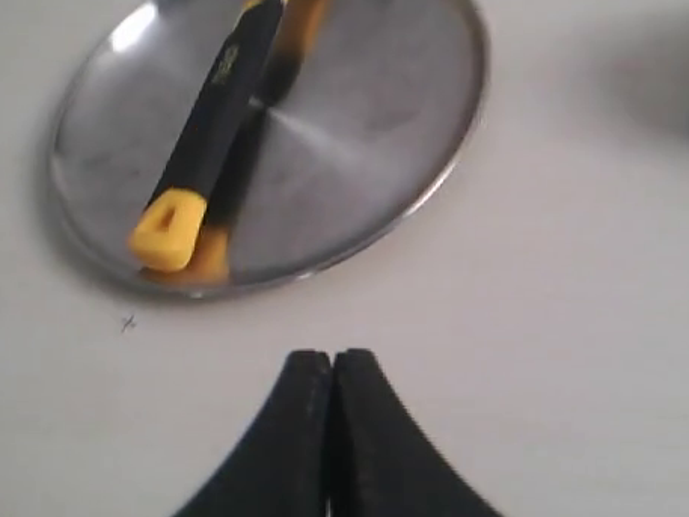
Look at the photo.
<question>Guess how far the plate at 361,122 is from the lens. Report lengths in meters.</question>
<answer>That's 0.412 meters.</answer>
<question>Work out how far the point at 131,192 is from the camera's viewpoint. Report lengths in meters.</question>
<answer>I'd estimate 0.425 meters.</answer>
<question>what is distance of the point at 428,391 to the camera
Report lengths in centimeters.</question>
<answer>Somewhere near 33.2 centimeters.</answer>
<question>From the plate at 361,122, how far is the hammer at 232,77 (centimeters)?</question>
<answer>My estimate is 7.6 centimeters.</answer>
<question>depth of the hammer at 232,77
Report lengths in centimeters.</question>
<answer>40.4 centimeters from the camera.</answer>
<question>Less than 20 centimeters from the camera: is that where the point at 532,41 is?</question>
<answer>No</answer>
